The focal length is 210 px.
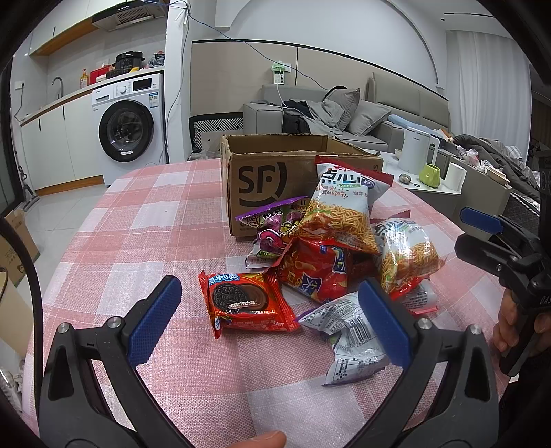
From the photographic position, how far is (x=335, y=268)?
0.222 meters

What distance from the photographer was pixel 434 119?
9.683 feet

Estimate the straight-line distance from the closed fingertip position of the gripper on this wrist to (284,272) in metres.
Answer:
0.126

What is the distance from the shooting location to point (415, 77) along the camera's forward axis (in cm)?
258.9

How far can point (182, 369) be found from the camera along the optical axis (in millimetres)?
168

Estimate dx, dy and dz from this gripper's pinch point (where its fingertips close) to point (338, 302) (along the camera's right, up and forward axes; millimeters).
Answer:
(68, -51, 61)

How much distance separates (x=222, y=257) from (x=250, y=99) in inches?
111.50

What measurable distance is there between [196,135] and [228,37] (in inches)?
59.02

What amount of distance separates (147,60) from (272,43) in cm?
165.4

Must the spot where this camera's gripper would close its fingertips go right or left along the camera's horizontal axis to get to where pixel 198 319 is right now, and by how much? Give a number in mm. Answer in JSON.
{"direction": "left", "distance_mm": 88}

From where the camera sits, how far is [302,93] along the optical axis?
2531mm

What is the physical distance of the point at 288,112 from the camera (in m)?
2.095

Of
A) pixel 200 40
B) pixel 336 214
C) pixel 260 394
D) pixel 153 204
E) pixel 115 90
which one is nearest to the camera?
pixel 260 394

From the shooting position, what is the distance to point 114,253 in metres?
0.307

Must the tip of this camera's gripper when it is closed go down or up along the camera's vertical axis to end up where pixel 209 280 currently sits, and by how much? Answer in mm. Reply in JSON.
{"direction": "down", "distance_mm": 35}

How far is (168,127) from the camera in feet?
6.523

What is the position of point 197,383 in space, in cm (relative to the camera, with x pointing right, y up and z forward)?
(-7.5, -17.3, 15.8)

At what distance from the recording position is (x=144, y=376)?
0.149m

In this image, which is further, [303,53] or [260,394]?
[303,53]

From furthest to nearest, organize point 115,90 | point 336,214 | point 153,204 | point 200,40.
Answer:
1. point 200,40
2. point 115,90
3. point 153,204
4. point 336,214

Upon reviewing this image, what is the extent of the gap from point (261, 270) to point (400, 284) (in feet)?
0.635

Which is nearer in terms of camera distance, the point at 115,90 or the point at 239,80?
the point at 115,90

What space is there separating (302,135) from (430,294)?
0.433 m

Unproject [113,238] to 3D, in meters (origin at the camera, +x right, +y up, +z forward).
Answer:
(-0.315, -0.046, 0.339)

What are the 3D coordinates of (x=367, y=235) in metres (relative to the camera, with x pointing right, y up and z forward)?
(0.118, -0.024, 0.236)

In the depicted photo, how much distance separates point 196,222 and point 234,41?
292.9 cm
